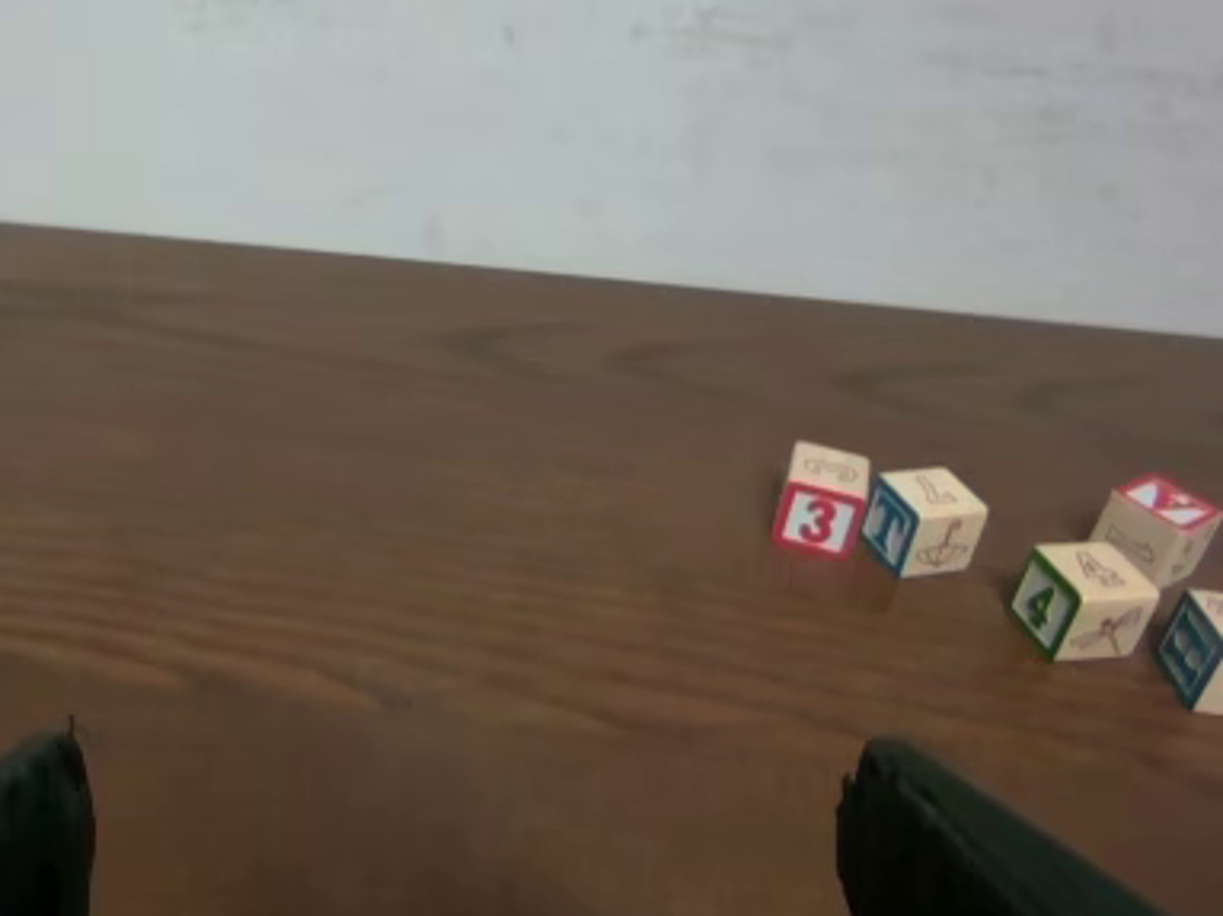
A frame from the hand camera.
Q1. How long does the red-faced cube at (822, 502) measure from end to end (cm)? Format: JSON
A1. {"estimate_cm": 4.0}

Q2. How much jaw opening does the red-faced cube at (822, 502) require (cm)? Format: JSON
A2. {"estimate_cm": 2.8}

